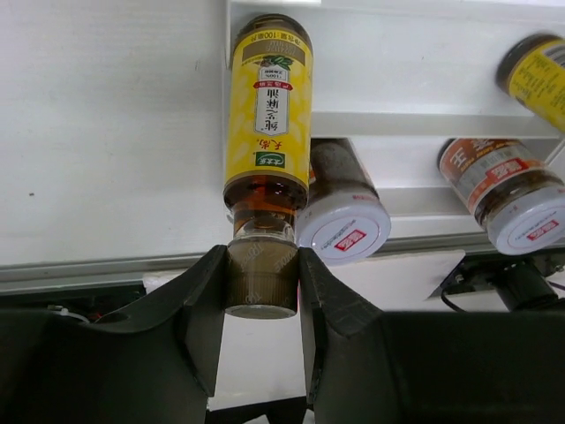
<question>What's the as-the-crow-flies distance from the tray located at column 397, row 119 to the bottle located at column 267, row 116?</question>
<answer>15.9 centimeters</answer>
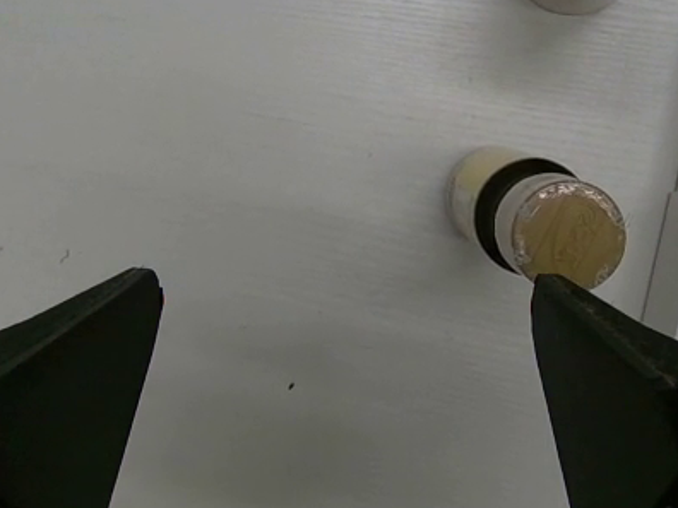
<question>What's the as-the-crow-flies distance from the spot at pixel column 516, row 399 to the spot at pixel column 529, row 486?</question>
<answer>4.4 centimeters</answer>
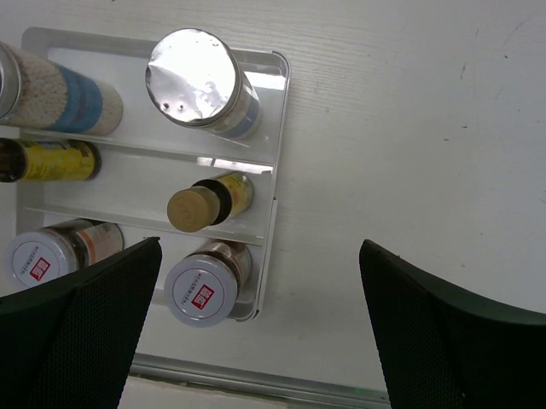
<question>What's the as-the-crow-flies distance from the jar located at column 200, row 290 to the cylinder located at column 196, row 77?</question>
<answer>16.7 centimeters</answer>
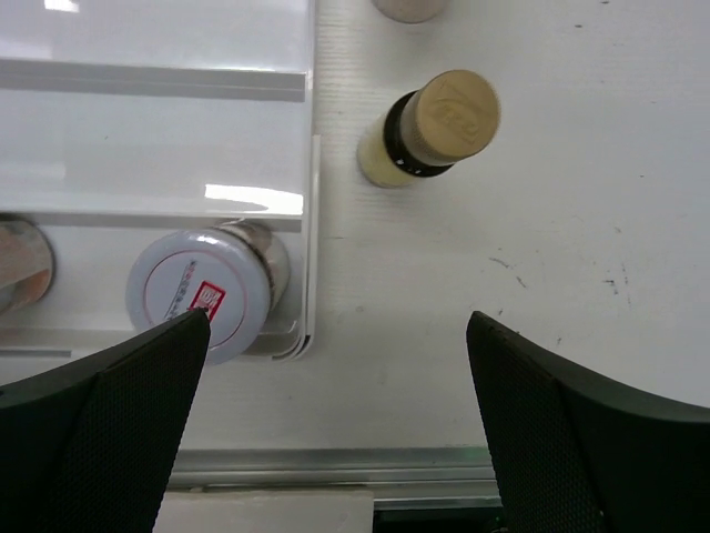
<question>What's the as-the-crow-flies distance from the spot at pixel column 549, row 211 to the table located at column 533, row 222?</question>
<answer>1.4 centimeters</answer>
